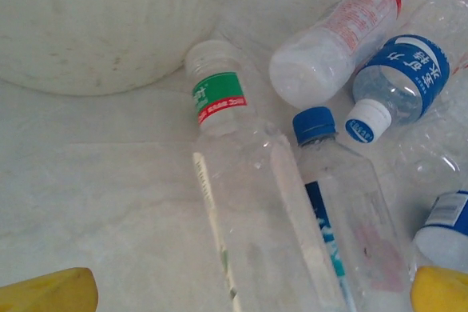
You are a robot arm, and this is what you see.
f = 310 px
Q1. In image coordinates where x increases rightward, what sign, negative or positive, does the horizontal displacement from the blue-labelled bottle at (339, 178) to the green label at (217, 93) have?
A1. negative

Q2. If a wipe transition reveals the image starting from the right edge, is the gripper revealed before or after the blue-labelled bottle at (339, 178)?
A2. after

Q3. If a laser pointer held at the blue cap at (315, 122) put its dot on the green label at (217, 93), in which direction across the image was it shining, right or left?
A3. left

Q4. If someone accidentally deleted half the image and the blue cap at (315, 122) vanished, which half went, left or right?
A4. right

